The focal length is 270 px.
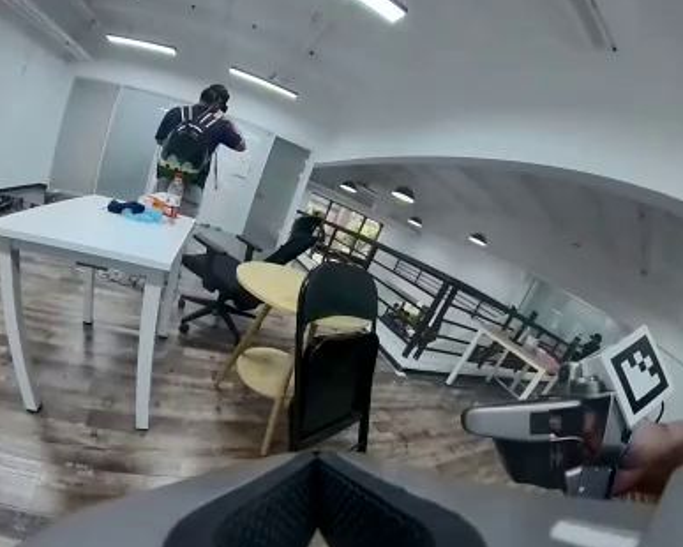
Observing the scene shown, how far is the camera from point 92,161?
368.4cm

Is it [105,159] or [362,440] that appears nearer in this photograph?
[362,440]

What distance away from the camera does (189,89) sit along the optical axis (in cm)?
420.6

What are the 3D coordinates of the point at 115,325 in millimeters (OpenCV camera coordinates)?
(-1404, 272, 1300)

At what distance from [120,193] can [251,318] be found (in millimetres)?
4456

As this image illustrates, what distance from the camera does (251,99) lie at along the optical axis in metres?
4.775

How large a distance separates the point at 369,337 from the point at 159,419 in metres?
0.986

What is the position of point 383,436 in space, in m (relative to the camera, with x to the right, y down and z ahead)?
(0.278, 0.979, 1.417)

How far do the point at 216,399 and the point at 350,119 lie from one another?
5.520 m

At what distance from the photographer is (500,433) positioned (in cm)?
18.3

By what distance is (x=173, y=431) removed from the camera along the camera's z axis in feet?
2.833

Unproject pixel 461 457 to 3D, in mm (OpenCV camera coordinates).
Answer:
(864, 1223, 1484)

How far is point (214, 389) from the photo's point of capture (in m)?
1.221

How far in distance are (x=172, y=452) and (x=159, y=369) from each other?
1.755ft

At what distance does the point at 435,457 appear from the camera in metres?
1.395

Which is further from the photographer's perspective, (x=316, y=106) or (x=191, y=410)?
(x=316, y=106)

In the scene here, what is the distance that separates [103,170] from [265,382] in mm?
5559

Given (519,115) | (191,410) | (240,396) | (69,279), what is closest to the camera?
(191,410)

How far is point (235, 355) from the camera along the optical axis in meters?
1.181

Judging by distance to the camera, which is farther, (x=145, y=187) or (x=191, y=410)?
(x=145, y=187)

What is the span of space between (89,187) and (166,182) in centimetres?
409.6

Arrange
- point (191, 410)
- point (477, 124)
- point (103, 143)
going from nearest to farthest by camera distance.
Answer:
point (191, 410) < point (477, 124) < point (103, 143)

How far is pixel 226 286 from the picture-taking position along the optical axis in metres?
1.550
